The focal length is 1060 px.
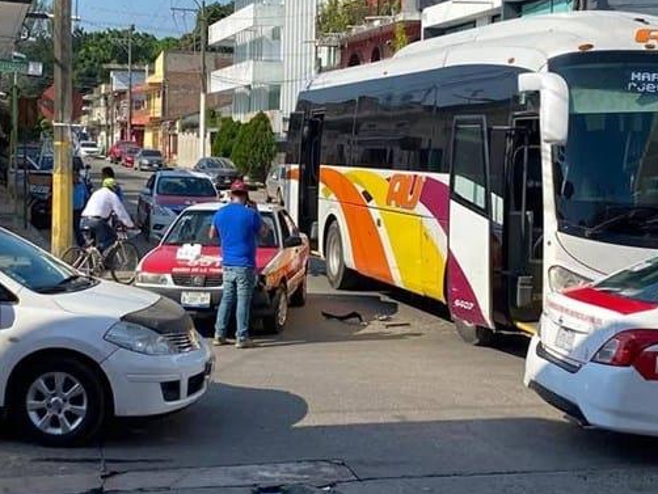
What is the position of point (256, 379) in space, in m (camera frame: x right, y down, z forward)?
(-0.70, 1.27, 10.22)

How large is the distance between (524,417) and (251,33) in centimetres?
5400

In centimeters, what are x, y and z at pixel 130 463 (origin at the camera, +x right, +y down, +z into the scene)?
(-136, 148, 731)

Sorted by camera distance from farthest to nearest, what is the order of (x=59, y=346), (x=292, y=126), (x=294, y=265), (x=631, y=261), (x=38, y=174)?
(x=38, y=174), (x=292, y=126), (x=294, y=265), (x=631, y=261), (x=59, y=346)

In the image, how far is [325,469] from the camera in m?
7.19

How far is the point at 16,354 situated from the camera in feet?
24.5

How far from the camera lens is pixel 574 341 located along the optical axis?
770cm

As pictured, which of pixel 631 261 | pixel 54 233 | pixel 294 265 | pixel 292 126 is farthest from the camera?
pixel 292 126

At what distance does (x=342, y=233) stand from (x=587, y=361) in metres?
10.1

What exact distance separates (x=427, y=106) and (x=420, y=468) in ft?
23.9

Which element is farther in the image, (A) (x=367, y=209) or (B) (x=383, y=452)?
(A) (x=367, y=209)

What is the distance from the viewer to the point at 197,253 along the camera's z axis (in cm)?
1261

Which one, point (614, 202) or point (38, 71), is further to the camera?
point (38, 71)

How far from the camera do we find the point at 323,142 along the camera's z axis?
18.4 meters

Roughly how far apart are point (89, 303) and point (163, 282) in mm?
4551

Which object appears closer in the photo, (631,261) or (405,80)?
(631,261)

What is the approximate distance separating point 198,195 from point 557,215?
14.6m

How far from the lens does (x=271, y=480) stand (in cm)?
694

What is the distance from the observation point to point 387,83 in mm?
15506

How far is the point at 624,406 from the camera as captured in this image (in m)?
7.20

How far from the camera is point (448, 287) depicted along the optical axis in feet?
40.9

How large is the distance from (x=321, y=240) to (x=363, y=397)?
9.30 metres

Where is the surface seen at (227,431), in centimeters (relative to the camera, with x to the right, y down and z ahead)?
(-79, 143, 827)
